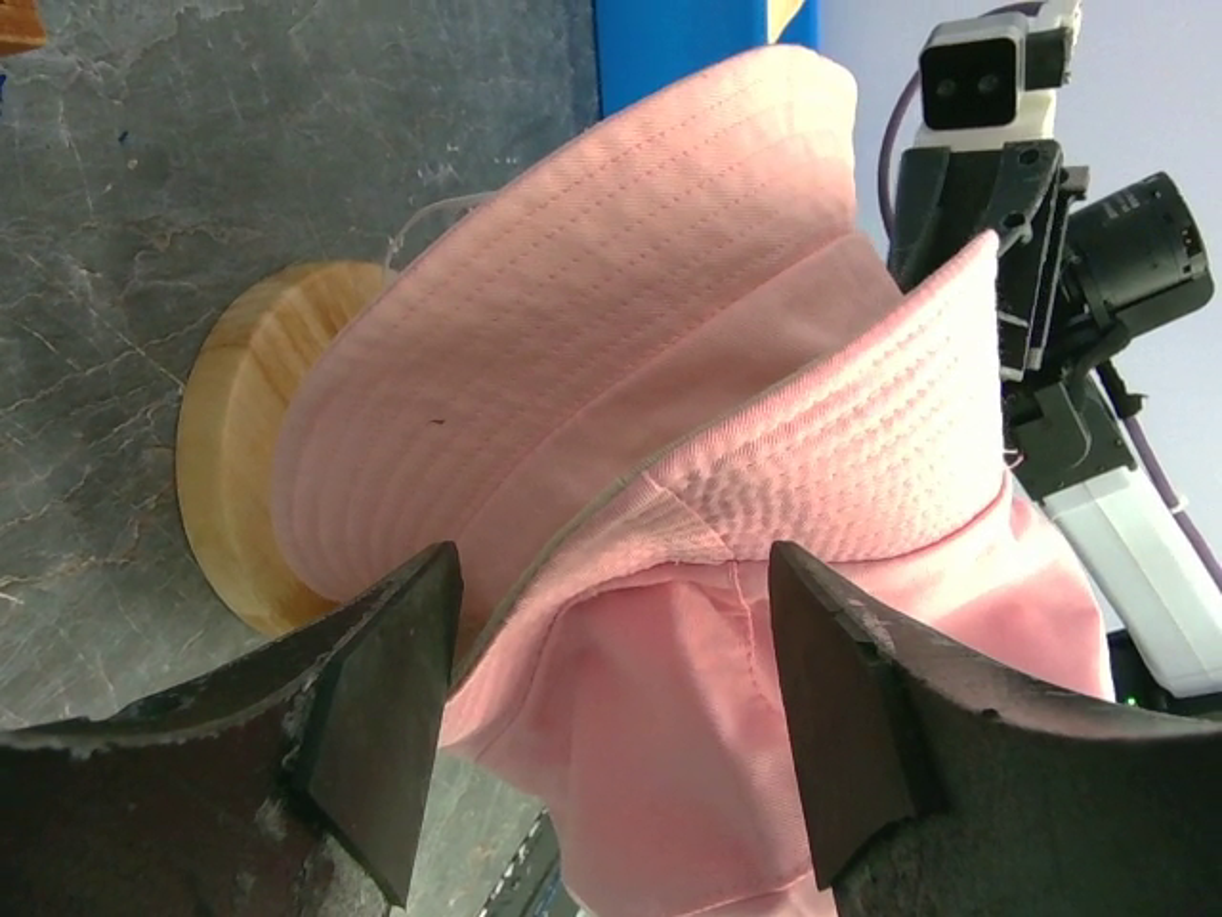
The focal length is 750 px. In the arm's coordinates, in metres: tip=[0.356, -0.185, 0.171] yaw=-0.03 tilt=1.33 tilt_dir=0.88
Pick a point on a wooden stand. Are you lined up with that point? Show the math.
Wooden stand: at (237, 478)
Where the gripper would land, going straight down: (611, 553)
Offset right in the picture ≈ 0.036 m, after correcting for the viewing angle (in raw pixels, the point is left of the landing spot)
Offset up in the picture ≈ 0.013 m
Picture right, in the arm's axes = (cos(yaw), sin(yaw)) = (cos(-0.03), sin(-0.03)) = (1.000, -0.030)
Picture up, in the arm's axes = (-sin(yaw), cos(yaw)) = (0.030, 1.000)
Move = offset right × picture right + offset up × picture up = 0.036 × (1.000, -0.030) + 0.013 × (0.030, 1.000) = (0.036, 0.012) m
New position = tip + move = (0.356, -0.185) + (0.036, 0.012) = (0.392, -0.173) m
Length of the move = √(0.036² + 0.012²) = 0.038 m
Lined up (within 0.02 m)? 0.038 ≥ 0.02, so no
